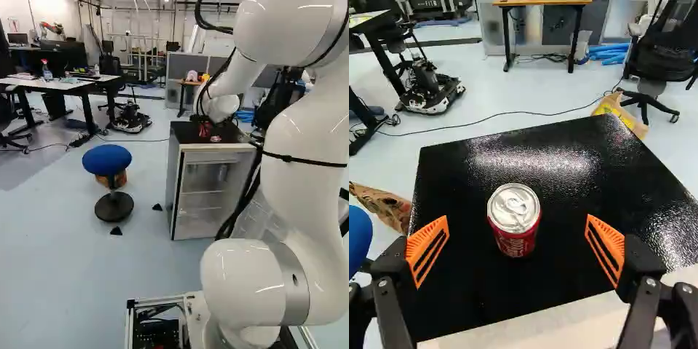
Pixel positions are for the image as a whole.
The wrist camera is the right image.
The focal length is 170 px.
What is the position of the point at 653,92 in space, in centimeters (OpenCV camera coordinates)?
(119.5, -75.9, 167.3)

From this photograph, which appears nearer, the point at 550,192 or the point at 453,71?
the point at 550,192

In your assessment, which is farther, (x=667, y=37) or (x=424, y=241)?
(x=667, y=37)

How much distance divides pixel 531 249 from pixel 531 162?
0.566 ft

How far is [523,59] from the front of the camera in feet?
8.854

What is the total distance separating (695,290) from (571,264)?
0.154m

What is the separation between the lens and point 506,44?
236.0 centimetres

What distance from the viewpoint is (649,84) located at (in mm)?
1635

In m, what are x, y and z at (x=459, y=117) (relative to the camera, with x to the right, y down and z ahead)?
(-0.676, -0.598, 1.823)

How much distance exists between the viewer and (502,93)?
211.1cm

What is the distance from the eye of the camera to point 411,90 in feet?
6.124

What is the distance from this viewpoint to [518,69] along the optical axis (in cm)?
249.4

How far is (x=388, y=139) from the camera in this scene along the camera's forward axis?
1.637 meters

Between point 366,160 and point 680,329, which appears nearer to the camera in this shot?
point 680,329

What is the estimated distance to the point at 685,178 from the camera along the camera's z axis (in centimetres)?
131.8

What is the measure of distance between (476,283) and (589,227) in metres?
0.165

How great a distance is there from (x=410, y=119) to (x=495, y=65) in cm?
148.8
